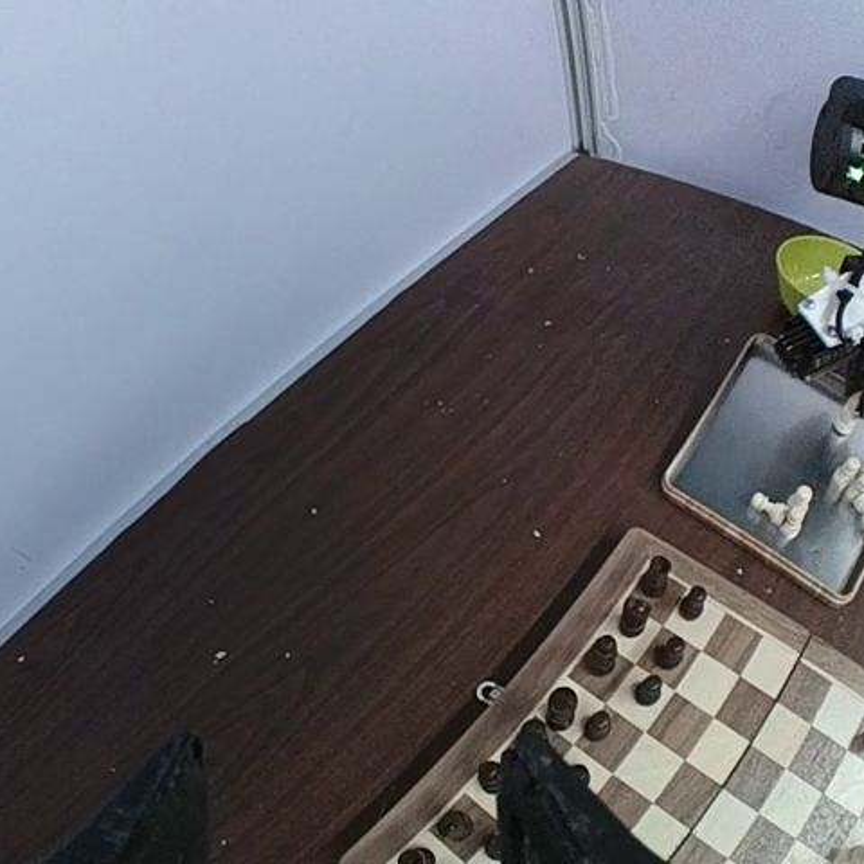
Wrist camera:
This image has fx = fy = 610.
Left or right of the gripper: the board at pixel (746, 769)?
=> right
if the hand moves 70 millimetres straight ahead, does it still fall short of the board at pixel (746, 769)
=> Yep
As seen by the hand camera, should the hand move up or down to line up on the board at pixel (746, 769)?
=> down
